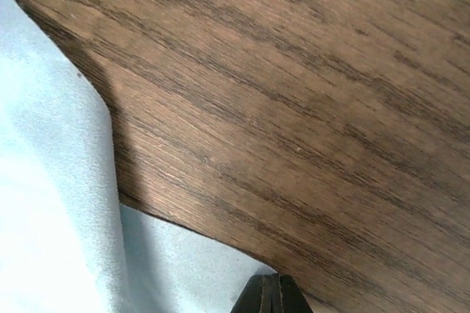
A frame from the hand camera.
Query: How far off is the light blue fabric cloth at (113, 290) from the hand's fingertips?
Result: 44 mm
